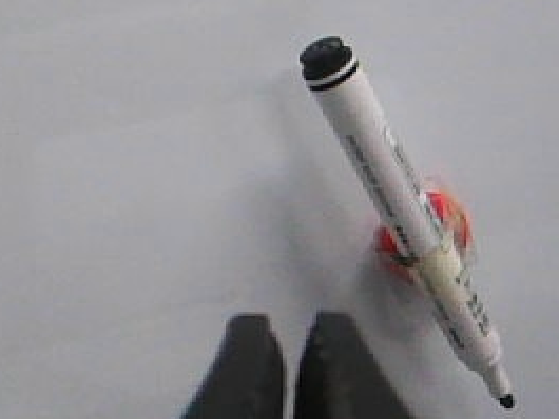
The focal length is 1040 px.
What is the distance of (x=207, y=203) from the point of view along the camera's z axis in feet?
0.969

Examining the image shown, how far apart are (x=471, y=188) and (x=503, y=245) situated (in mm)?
24

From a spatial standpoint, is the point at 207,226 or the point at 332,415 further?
the point at 207,226

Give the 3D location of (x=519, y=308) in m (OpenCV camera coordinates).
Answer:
(0.079, 0.032, 0.346)

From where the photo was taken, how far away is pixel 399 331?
331mm

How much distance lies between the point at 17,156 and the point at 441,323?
0.429 feet

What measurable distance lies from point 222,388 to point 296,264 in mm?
216

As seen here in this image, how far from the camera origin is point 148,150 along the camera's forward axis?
28.5 centimetres

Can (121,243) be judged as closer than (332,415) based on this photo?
No

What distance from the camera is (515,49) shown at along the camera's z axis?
1.038 feet

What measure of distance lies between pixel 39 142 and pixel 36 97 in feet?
0.039

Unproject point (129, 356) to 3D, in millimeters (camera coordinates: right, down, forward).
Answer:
(-42, 41, 301)

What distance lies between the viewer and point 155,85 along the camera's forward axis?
28.0cm

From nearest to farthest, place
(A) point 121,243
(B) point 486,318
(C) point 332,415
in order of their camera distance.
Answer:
(C) point 332,415
(A) point 121,243
(B) point 486,318

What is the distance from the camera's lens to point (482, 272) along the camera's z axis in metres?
0.336

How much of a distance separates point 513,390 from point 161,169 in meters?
0.148

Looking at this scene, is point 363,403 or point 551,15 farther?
point 551,15

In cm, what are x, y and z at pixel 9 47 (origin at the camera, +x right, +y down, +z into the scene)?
(-6.9, -4.1, 26.3)

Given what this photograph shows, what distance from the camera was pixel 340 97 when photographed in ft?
0.887

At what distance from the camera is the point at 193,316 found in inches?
11.99

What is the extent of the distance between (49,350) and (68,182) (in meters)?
0.048

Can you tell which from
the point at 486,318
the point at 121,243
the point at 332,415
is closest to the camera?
the point at 332,415

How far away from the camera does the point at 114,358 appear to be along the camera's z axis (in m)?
0.300
